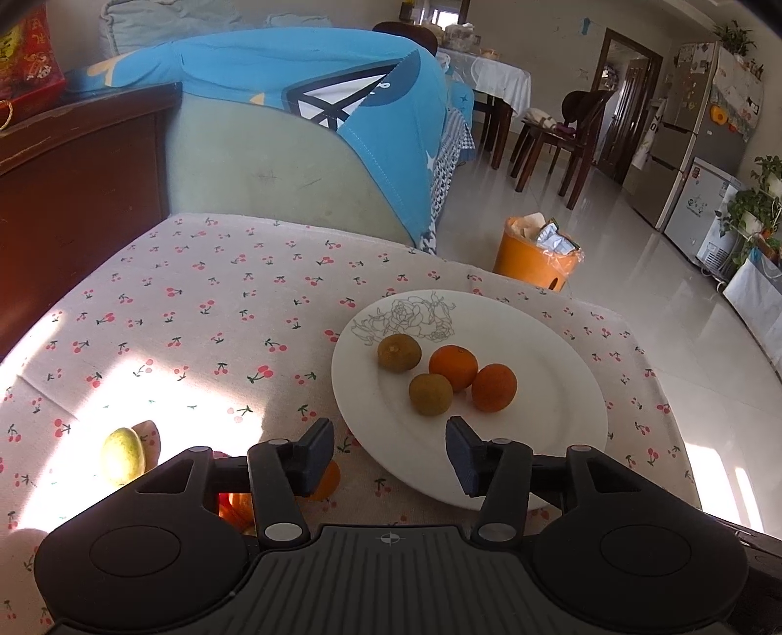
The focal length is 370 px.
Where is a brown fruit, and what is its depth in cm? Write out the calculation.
Location: (430, 393)
Endpoints: (408, 394), (452, 394)
Size in the image = 452 - 408 = 44 px
Real size ≈ 2.8 cm
Distance = focal length × real size / size in the image = 370 × 2.8 / 44 = 23.5 cm
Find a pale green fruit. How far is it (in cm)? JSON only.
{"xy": [123, 451], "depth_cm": 15.0}
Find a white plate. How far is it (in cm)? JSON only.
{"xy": [557, 409], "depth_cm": 25.1}
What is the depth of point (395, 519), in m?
0.180
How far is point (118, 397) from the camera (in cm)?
19.3
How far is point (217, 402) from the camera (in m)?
0.213
